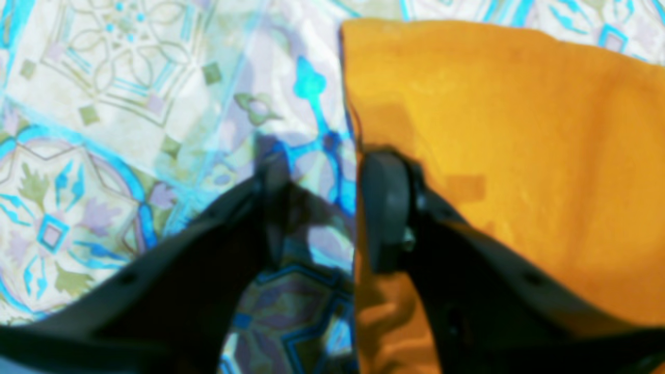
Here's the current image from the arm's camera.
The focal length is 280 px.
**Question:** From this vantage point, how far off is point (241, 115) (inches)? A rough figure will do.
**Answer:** Roughly 5 inches.

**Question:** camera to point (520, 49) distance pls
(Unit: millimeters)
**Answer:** Point (520, 49) sits about 131 millimeters away.

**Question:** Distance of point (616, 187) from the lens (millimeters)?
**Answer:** Depth: 129 millimeters.

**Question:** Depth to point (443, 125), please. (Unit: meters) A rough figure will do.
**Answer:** That's 0.13 meters.

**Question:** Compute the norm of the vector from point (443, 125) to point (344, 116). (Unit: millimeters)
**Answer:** It's about 45 millimeters.

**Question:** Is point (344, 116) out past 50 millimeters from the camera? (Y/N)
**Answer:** Y

